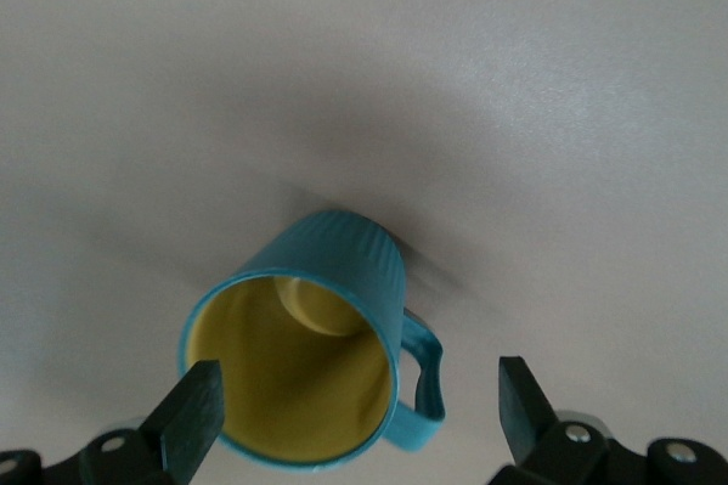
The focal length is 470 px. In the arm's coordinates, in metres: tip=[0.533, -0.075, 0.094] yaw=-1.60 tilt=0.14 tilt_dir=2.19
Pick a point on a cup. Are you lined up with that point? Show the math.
Cup: pixel (306, 330)
Going straight down, the gripper lands at: (389, 271)
Offset right in the picture ≈ -0.044 m
Offset up in the picture ≈ -0.032 m
Picture right, in the arm's axes = (cos(yaw), sin(yaw)) = (cos(-1.60), sin(-1.60)) = (-0.029, -1.000)
Picture up, in the arm's axes = (-sin(yaw), cos(yaw)) = (1.000, -0.029)
Move = offset right × picture right + offset up × picture up = -0.044 × (-0.029, -1.000) + (-0.032) × (1.000, -0.029) = (-0.031, 0.045) m
New position = tip + move = (0.533, -0.075) + (-0.031, 0.045) = (0.502, -0.030) m
Length of the move = √((-0.031)² + 0.045²) = 0.055 m
Lined up (within 0.02 m)? 0.055 ≥ 0.02, so no
